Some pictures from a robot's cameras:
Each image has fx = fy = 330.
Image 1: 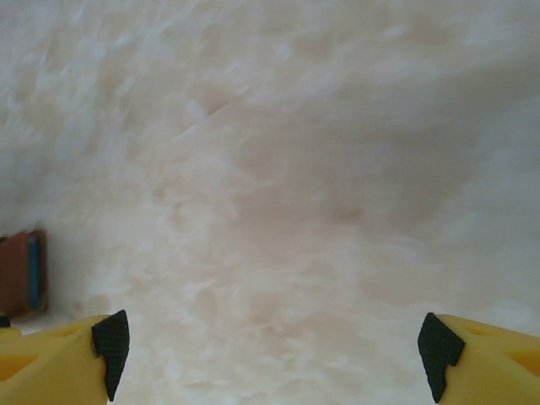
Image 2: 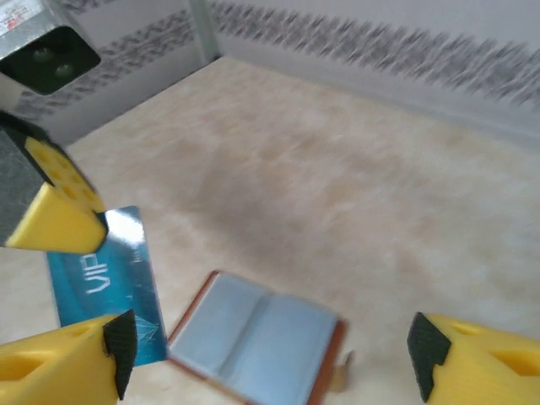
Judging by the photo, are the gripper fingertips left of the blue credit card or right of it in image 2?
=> right
